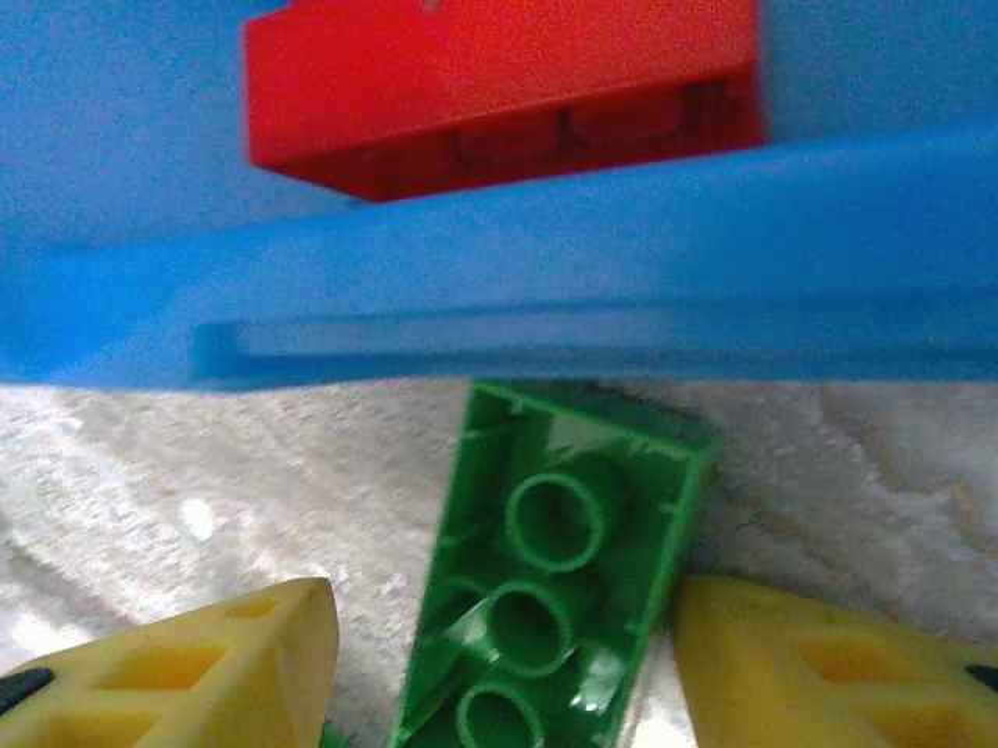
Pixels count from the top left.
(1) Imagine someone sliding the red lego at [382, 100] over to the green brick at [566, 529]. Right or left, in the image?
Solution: right
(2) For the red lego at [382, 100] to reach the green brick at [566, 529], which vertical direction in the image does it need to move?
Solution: down
